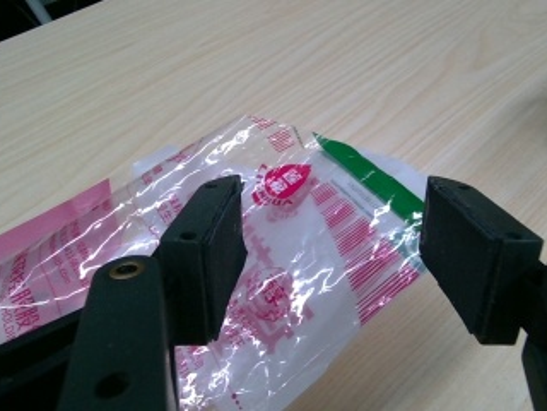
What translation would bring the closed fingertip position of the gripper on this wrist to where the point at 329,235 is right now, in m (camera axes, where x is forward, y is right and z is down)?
(0.034, 0.001, 0.010)

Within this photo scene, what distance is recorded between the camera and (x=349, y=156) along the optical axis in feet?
0.550

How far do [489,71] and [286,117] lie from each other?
0.490 ft

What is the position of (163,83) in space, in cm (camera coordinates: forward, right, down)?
(30.1, -8.6, -9.6)

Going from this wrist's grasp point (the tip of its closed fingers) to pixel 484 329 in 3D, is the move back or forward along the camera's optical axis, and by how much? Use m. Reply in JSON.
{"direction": "back", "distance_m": 0.034}

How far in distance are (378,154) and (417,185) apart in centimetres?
2.7

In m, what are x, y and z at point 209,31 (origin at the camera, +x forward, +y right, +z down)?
(0.341, -0.057, -0.157)

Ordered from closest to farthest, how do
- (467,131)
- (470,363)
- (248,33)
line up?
(470,363) → (467,131) → (248,33)

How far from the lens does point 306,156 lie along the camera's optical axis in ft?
0.574

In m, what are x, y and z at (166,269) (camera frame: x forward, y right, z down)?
(0.078, -0.021, 0.013)

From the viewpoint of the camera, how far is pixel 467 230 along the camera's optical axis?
0.078 meters

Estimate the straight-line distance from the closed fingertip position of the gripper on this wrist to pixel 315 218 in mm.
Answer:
41

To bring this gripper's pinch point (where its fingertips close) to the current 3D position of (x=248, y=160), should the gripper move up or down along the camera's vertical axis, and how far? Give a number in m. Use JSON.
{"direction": "up", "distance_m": 0.023}

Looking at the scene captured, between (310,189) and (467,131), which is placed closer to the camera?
(310,189)

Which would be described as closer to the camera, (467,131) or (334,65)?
(467,131)

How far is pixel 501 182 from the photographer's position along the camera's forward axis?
0.193 metres

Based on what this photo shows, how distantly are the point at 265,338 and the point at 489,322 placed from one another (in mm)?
80

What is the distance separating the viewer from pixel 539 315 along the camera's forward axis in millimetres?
67

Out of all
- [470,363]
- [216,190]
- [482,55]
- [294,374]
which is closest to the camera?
[216,190]

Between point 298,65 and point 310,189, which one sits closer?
point 310,189

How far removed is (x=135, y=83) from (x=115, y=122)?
0.046 meters

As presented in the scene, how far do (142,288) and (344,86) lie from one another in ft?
0.760

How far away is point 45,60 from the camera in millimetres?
351

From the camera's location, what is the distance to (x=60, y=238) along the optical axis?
167 mm

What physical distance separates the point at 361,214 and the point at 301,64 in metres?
0.184

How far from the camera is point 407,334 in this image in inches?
6.14

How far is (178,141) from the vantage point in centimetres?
25.6
